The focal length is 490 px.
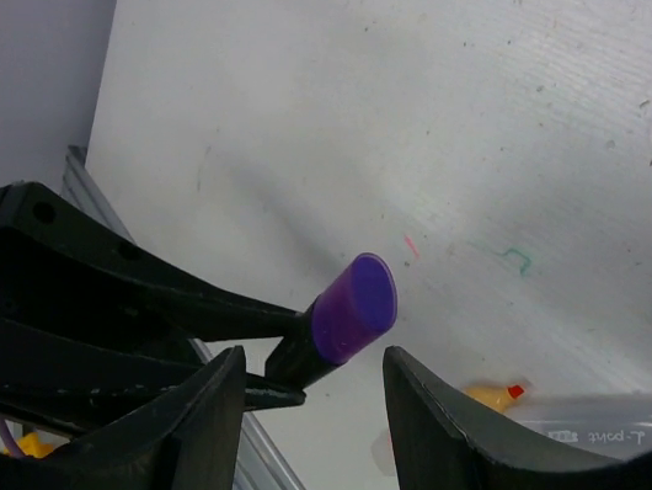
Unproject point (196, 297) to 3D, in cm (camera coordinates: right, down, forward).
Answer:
(-5.0, 2.0, 18.6)

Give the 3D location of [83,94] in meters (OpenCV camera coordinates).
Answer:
(-0.313, -0.194, 0.624)

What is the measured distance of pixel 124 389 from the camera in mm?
162

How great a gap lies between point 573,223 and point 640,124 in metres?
0.046

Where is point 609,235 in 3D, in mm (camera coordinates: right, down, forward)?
(121, -4, 207)

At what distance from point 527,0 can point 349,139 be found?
121 millimetres

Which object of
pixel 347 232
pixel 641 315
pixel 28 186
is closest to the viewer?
pixel 28 186

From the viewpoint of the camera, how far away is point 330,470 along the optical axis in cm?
32.5

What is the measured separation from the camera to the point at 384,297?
0.479 ft

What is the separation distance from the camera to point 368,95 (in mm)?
298

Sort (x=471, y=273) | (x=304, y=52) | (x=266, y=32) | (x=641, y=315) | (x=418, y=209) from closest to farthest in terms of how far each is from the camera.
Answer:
(x=641, y=315), (x=471, y=273), (x=418, y=209), (x=304, y=52), (x=266, y=32)

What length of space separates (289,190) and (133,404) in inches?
8.32

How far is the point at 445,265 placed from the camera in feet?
0.860

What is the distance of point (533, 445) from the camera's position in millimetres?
71

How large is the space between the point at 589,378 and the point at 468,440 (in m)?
0.170

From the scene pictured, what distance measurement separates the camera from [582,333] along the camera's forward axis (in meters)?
0.214

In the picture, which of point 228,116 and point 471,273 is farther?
point 228,116

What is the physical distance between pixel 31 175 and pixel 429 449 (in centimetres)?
70.8

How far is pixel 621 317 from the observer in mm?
203

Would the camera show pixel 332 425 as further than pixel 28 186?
Yes

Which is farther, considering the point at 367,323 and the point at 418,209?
the point at 418,209

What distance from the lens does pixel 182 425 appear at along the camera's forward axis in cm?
8.3
